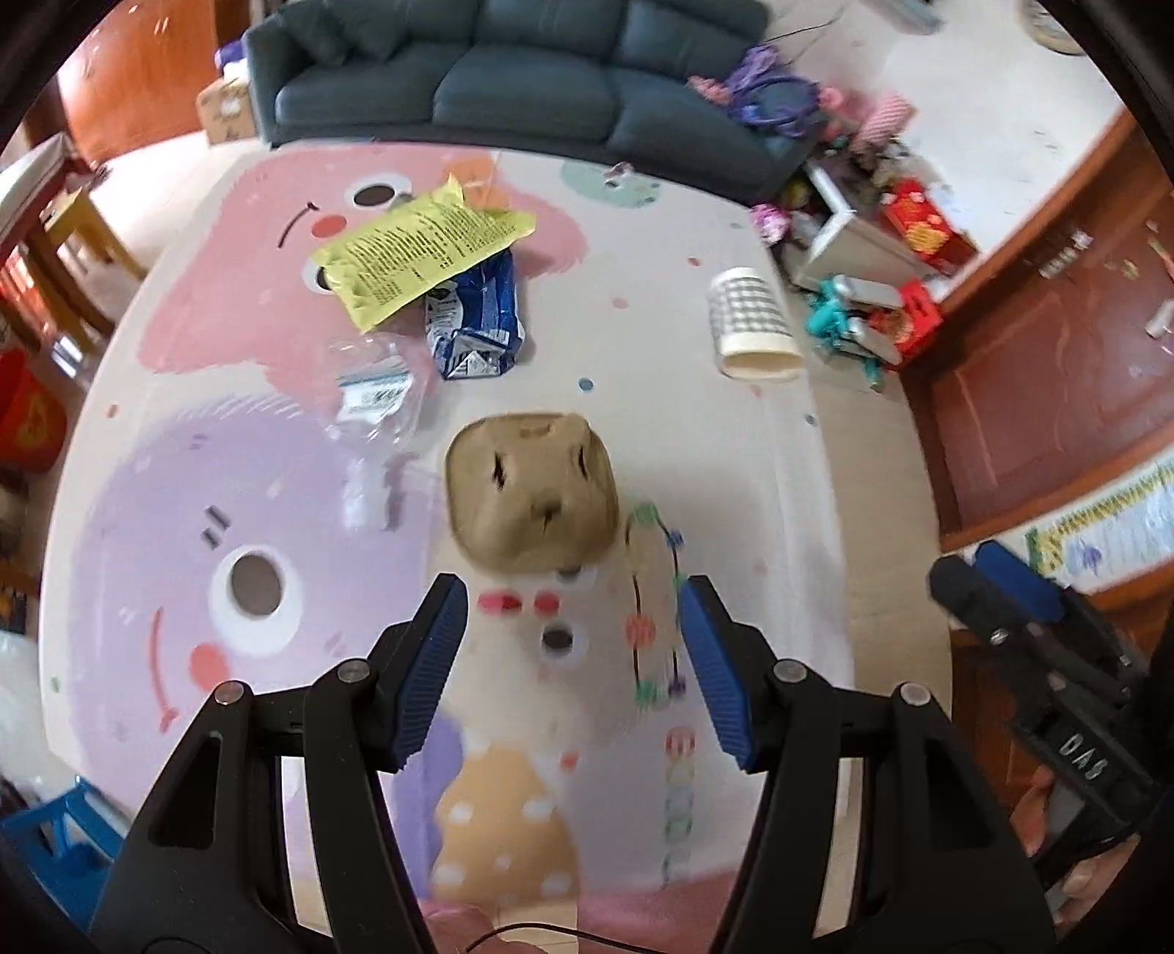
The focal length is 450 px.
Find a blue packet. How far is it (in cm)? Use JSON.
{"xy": [478, 316], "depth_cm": 29.9}
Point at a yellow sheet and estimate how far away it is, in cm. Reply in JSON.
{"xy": [417, 248], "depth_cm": 27.7}
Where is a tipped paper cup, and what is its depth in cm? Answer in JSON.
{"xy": [751, 326], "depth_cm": 33.3}
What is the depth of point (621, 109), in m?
1.195
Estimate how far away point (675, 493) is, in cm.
31.0
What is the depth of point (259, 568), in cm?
22.1
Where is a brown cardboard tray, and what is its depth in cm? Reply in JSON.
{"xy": [531, 503], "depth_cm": 23.9}
